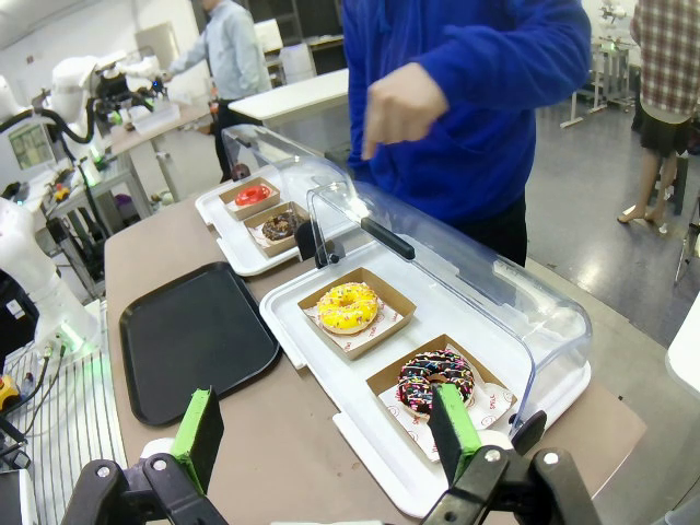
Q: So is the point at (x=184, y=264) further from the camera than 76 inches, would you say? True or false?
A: False.
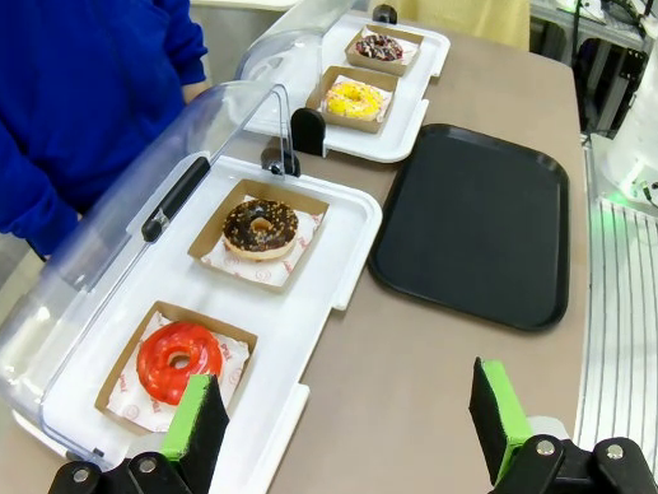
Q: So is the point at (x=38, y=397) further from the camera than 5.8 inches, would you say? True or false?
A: True.
